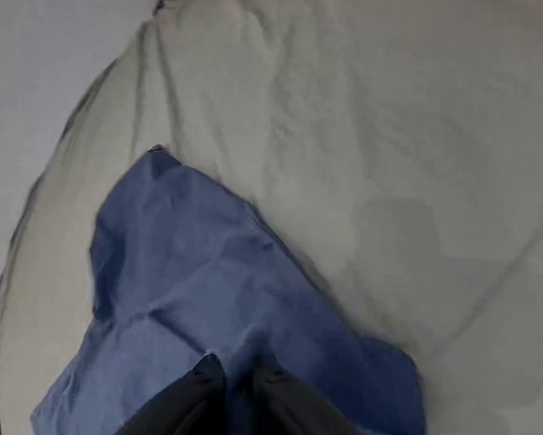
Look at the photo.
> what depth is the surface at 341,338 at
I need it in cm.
16.3 centimetres
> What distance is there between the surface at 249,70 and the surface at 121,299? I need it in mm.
309 millimetres
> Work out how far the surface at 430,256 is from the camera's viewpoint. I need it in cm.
15.8 centimetres
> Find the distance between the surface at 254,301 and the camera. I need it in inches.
7.9 inches
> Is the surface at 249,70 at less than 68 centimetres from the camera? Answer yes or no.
Yes
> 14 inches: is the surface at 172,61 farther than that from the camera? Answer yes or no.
Yes
